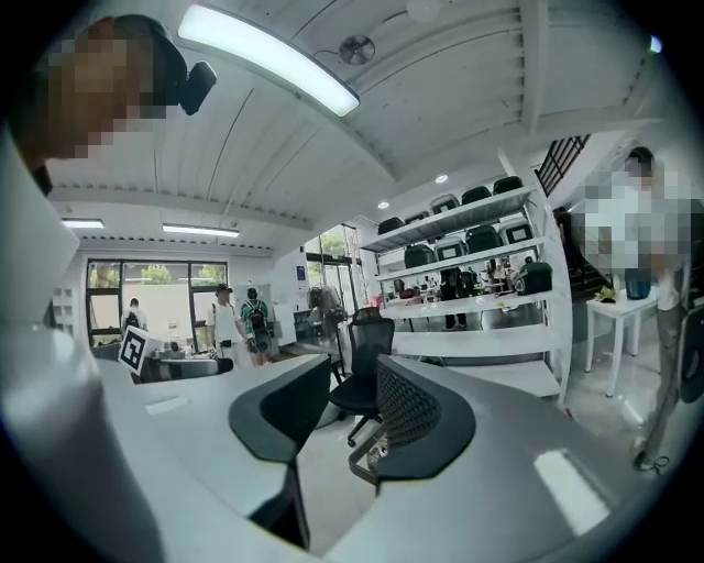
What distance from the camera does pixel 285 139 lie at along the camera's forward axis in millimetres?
1334

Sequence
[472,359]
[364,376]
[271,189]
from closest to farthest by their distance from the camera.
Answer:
[364,376], [472,359], [271,189]

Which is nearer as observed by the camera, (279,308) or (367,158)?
(367,158)

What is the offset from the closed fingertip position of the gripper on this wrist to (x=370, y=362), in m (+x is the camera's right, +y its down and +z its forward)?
(0.175, 0.823, 1.425)

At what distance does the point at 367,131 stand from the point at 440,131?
864 mm

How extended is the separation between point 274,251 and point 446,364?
478.6 cm

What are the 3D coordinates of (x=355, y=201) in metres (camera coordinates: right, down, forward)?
(0.043, -1.221, 2.641)

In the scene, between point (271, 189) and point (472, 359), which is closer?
point (472, 359)

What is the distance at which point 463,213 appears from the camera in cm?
128.0

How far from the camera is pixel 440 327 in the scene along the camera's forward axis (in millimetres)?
3257

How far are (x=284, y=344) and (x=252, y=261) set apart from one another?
2383 millimetres

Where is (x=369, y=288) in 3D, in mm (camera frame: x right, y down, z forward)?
(566, 505, 5899)

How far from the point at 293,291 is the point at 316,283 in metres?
0.97

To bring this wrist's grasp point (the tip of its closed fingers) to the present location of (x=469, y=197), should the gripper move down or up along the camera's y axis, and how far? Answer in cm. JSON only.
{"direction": "up", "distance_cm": 82.4}

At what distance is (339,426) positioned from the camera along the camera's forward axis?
1.30 m

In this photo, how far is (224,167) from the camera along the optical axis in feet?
4.70

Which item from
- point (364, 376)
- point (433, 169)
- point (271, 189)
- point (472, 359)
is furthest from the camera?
point (271, 189)

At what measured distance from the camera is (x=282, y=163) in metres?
1.66

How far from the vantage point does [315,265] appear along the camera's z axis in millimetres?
5676

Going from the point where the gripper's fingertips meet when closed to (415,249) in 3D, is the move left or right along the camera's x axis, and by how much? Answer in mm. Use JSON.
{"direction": "right", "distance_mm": 660}

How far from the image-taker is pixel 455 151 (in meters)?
1.61

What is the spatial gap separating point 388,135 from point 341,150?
1.824 ft

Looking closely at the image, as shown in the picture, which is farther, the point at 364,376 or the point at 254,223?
the point at 254,223

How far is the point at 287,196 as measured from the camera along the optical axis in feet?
7.63

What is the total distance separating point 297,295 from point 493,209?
497.7cm

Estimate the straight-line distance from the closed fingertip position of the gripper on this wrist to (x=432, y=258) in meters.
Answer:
1.72

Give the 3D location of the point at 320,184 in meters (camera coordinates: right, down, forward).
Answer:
(-0.473, -1.311, 2.205)
